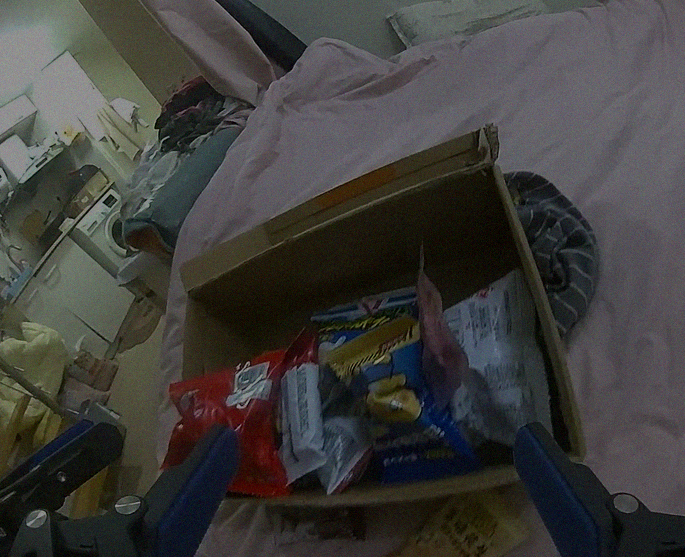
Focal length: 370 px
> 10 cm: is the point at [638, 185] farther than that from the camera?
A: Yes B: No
A
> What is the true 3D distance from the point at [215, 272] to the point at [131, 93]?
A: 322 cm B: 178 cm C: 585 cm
A
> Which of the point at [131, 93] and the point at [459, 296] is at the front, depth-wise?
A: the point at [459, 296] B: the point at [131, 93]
A
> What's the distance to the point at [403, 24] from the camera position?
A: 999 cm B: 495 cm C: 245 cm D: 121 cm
D
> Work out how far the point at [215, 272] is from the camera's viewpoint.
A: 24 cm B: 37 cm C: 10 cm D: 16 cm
B
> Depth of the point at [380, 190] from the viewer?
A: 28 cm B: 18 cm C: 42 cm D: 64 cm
C
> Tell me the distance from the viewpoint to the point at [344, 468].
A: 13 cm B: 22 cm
B
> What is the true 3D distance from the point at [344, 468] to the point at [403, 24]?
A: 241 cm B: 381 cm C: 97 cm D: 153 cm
D
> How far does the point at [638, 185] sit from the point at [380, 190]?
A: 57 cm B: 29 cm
B
